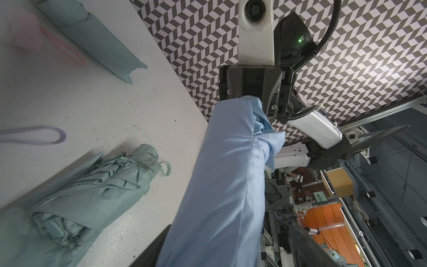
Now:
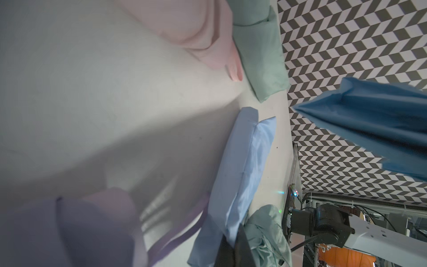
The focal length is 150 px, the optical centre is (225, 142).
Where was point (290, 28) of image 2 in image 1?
[165, 32]
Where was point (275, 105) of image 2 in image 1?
[160, 87]
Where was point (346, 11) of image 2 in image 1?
[194, 12]
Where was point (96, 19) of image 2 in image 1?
out of view
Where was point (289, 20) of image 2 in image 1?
[161, 26]
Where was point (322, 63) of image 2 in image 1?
[199, 52]
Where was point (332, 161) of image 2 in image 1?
hidden
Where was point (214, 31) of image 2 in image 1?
out of view
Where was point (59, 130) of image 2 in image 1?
out of view
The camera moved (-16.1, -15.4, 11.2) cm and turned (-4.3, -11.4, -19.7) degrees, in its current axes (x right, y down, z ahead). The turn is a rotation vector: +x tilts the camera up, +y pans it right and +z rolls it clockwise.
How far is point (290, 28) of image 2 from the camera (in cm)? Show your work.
Match in image 1: (165, 32)
Lens distortion: small, but non-square pixels can throw off triangulation
Estimated depth ~ 45.1 cm
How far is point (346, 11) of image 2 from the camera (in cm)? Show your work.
Match in image 1: (194, 12)
Lens distortion: small, but non-square pixels can throw off triangulation
Estimated depth ~ 38.9 cm
